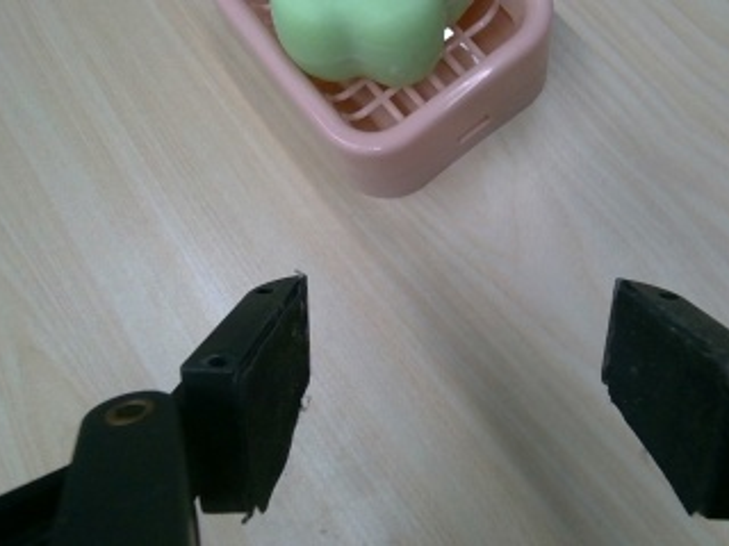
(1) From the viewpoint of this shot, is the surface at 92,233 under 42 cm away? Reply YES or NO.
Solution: YES
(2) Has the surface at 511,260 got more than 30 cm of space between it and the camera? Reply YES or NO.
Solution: NO
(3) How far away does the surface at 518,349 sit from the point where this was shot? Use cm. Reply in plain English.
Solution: It's 15.8 cm away.
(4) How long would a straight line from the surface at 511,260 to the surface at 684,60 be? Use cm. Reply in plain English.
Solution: Estimated: 9.4 cm.
